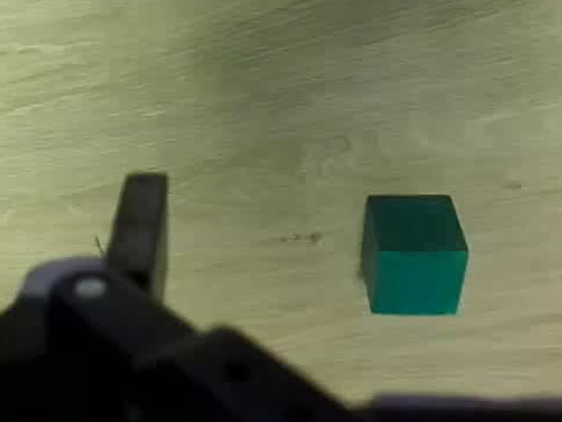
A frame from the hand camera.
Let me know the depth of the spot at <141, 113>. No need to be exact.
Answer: 47 centimetres
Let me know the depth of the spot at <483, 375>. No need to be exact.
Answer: 63 centimetres
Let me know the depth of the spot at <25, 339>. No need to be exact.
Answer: 11 centimetres
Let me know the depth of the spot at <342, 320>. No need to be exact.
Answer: 58 centimetres
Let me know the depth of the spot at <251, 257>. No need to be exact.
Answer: 54 centimetres
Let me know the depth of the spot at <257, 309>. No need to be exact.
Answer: 57 centimetres
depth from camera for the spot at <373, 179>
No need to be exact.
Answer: 51 centimetres
